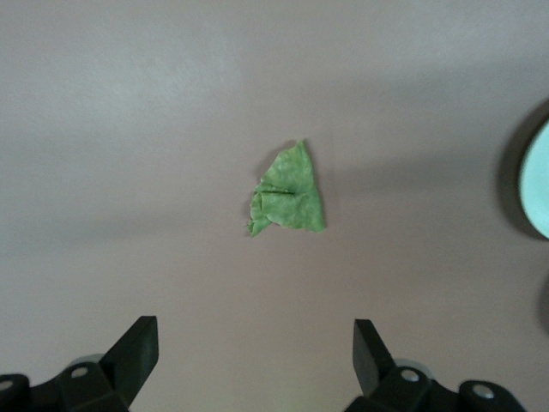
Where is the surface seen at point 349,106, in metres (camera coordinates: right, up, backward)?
(0.084, 0.119, -0.385)

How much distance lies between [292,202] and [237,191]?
7.2cm

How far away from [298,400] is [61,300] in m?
0.393

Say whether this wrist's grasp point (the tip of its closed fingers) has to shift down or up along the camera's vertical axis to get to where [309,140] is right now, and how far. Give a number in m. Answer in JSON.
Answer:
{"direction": "up", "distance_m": 0.145}

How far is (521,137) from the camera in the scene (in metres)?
0.395

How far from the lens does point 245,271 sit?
458 millimetres

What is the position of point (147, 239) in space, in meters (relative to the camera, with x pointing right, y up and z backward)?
(-0.173, -0.040, -0.443)

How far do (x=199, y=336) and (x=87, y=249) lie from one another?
201mm

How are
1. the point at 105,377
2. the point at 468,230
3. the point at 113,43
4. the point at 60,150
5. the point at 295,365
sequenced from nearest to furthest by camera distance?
the point at 105,377, the point at 113,43, the point at 60,150, the point at 468,230, the point at 295,365

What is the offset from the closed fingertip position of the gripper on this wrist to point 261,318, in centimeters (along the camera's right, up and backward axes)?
(-1.3, -9.7, -31.9)

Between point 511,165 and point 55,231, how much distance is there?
0.591 meters

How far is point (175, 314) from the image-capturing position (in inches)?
18.97

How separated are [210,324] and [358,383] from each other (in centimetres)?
25.2

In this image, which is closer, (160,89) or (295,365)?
(160,89)

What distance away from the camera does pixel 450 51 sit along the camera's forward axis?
364mm

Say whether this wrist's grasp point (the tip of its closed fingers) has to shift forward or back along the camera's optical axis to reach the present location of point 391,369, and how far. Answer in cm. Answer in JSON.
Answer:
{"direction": "back", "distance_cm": 5.2}

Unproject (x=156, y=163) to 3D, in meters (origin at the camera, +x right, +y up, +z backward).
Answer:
(-0.148, 0.057, -0.408)

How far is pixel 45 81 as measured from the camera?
1.235 feet

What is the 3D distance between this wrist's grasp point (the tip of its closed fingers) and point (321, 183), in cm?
27.7

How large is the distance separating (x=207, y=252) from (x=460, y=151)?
345 millimetres

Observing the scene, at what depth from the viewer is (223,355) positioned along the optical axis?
1.663 ft

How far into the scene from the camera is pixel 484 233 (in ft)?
1.433

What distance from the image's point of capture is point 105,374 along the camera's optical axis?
0.112 m

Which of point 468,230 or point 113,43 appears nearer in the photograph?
point 113,43

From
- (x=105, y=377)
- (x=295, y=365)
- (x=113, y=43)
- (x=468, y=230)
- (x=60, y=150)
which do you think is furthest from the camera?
(x=295, y=365)

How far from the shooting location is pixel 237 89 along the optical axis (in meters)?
0.380

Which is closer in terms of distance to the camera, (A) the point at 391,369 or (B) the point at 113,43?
(A) the point at 391,369
